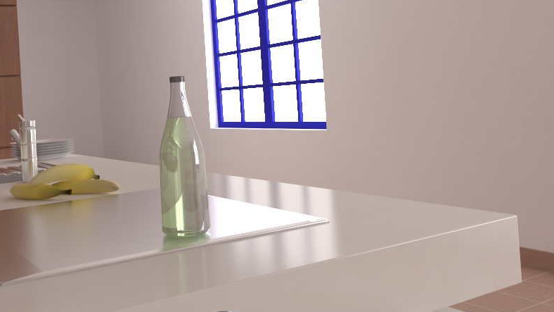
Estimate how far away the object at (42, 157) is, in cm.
255.6
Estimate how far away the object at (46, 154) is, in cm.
255.6
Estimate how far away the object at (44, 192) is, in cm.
140.8
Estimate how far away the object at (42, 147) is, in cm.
255.6
